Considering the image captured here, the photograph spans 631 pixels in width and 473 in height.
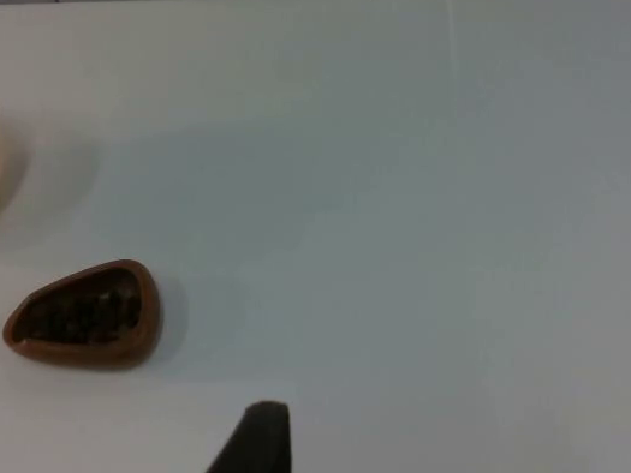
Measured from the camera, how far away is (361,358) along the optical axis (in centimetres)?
44.5

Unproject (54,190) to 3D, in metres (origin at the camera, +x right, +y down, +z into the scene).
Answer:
(-0.198, -0.035, 0.562)

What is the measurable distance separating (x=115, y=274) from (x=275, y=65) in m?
0.26

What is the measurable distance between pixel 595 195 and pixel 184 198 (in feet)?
0.97

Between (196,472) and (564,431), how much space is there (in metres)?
0.20

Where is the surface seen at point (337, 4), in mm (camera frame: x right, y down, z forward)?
(21, -222, 709)

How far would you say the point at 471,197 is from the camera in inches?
20.82

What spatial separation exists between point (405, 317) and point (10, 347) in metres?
0.24

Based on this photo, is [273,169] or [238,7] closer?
[273,169]

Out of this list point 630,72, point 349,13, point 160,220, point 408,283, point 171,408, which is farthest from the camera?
point 349,13

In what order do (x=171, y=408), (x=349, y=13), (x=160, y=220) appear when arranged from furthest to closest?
(x=349, y=13)
(x=160, y=220)
(x=171, y=408)

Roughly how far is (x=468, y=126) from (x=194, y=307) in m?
0.26

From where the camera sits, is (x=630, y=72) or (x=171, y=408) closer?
(x=171, y=408)

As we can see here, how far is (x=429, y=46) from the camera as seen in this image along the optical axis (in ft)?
2.15

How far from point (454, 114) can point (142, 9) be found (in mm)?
334

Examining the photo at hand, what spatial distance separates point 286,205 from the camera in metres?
0.54

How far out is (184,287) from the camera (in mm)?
491

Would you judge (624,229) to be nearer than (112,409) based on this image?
No

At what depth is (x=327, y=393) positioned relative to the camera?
1.414ft

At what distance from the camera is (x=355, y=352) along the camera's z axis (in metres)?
0.45

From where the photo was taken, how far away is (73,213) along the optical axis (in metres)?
0.54

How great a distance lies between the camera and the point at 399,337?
453 mm

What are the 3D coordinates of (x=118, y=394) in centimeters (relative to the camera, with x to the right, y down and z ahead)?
(-11.8, 9.5, 44.1)
